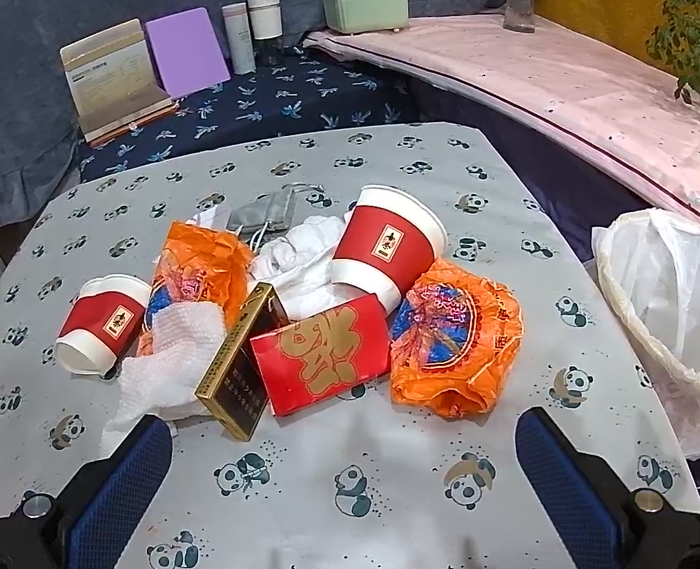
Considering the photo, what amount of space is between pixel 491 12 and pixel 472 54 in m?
0.593

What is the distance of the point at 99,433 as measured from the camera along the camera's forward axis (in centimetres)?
26.9

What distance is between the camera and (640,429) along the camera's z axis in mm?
233

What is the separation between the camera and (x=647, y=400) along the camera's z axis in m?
0.248

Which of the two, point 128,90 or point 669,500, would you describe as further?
point 128,90

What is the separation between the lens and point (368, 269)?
0.990ft

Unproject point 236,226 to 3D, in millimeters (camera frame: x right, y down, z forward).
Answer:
(-112, -58, 407)

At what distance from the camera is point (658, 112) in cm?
56.2

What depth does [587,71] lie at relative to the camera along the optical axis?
2.336 ft

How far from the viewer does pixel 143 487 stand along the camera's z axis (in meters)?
0.088

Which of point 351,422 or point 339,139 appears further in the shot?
point 339,139

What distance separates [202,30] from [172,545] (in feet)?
3.509

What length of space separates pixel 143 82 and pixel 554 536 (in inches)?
43.40

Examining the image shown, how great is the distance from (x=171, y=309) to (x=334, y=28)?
93.6 cm

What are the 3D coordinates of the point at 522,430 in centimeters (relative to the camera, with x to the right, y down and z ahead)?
(4.8, 4.0, 10.6)

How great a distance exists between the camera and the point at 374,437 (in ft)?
0.855

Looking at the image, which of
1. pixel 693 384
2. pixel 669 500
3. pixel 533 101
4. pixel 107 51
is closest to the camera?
pixel 669 500

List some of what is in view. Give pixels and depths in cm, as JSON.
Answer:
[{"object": "dark box", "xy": [236, 373], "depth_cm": 25.1}, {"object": "red packet", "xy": [319, 356], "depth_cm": 27.2}, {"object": "white tissue", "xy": [167, 360], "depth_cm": 27.9}, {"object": "larger red cup", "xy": [391, 246], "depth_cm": 31.0}, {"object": "small red cup", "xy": [105, 325], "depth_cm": 29.4}, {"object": "table", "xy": [353, 532], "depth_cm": 21.6}]
